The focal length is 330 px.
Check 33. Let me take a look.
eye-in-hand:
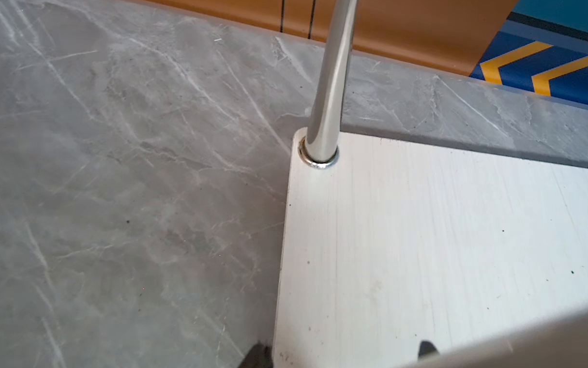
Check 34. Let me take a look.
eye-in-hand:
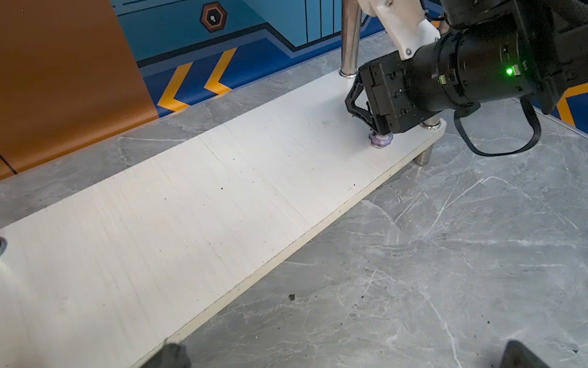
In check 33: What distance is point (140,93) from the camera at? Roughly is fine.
Maybe 13 inches.
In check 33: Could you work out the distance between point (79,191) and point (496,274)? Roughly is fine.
Somewhere around 13 inches.
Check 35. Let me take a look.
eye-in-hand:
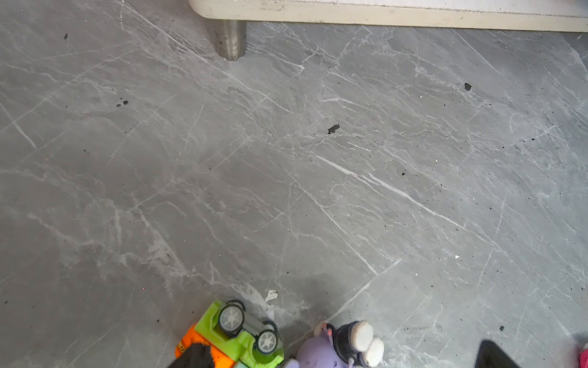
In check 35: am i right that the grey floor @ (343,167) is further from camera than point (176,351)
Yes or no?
Yes.
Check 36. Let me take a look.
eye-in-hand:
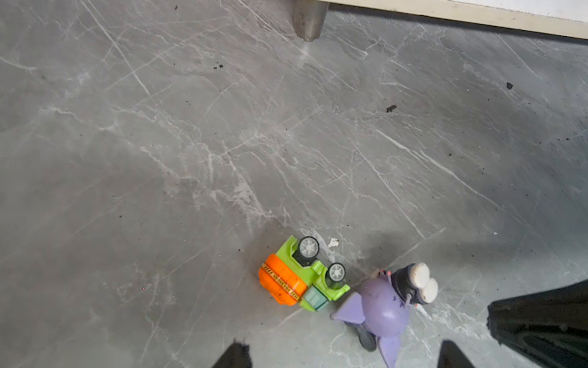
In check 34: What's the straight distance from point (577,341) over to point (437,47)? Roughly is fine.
Estimated: 12 inches.
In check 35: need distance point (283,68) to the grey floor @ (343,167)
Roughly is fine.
Approximately 3 inches.
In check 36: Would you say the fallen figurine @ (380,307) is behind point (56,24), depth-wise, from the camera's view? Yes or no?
No.
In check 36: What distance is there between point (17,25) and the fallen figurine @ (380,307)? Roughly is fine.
11 inches or so.
